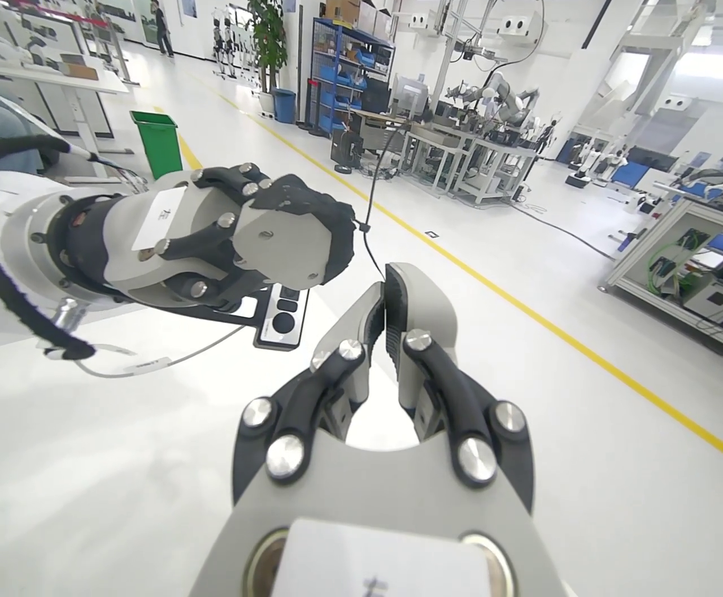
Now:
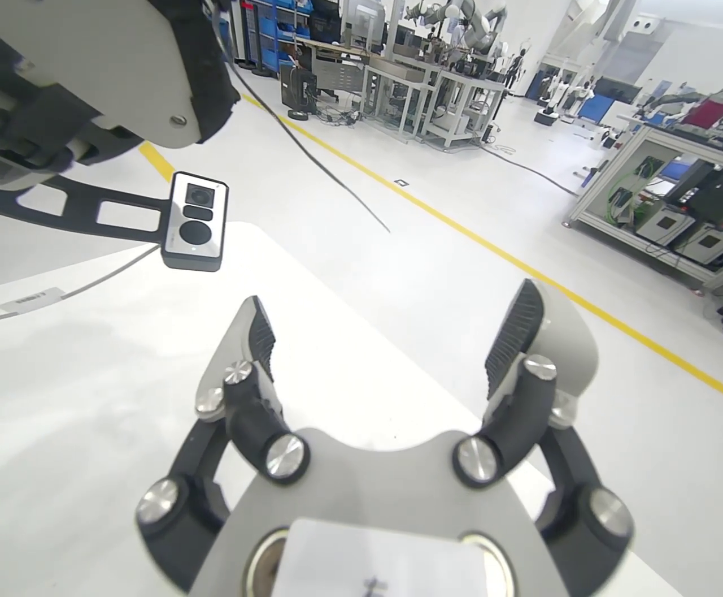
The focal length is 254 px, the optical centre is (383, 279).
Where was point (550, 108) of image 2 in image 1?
[582, 172]
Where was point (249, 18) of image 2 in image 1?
[313, 92]
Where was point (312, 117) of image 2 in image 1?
[355, 171]
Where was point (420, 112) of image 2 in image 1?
[453, 172]
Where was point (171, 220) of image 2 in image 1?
[268, 312]
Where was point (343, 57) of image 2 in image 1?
[388, 125]
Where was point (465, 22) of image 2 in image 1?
[500, 100]
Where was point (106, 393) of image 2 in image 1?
[162, 438]
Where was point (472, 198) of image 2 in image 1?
[501, 253]
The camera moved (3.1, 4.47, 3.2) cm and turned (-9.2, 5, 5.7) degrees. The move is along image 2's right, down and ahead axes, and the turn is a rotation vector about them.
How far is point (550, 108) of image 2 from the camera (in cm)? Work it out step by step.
Match in image 1: (582, 172)
Lens distortion: small
Without the rotation = (582, 172) rotated by (9.2, -5, -5.7) degrees = (550, 109)
Shift in y = 109 - 108 = 1 px, too small to triangulate
Depth by eye ≈ 494.1 cm
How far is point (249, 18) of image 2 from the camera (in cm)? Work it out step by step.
Match in image 1: (313, 92)
Lens distortion: small
Without the rotation = (313, 92) rotated by (9.2, -5, -5.7) degrees = (252, 23)
Shift in y = 23 - 18 = 5 px, too small to triangulate
Depth by eye ≈ 376.4 cm
